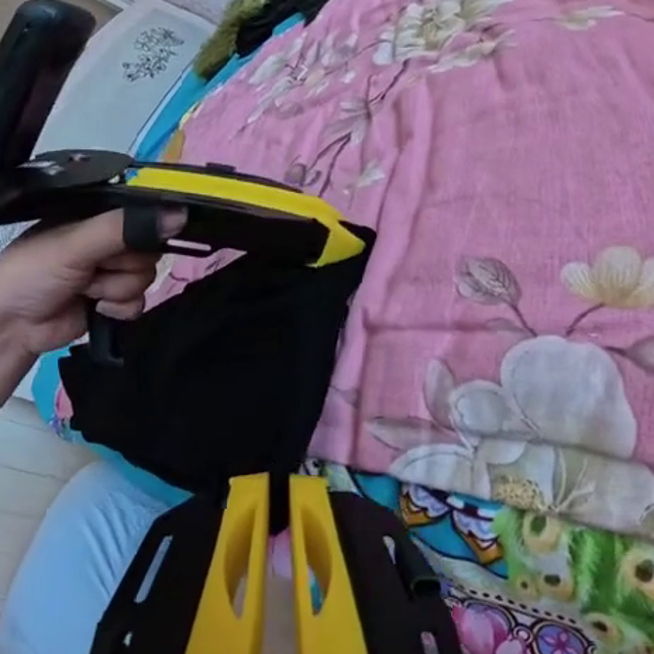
the spot at (x=489, y=430) vs the spot at (x=440, y=360) farther = the spot at (x=440, y=360)
the spot at (x=626, y=539) range from camera = 10.8 centimetres
farther object (the spot at (x=199, y=622) | the spot at (x=433, y=353)) = the spot at (x=433, y=353)
estimated depth of the spot at (x=527, y=626) = 14.6 centimetres
the spot at (x=582, y=547) camera distance = 11.8 centimetres
the spot at (x=433, y=353) ↔ the spot at (x=440, y=360) distance = 0.5 centimetres
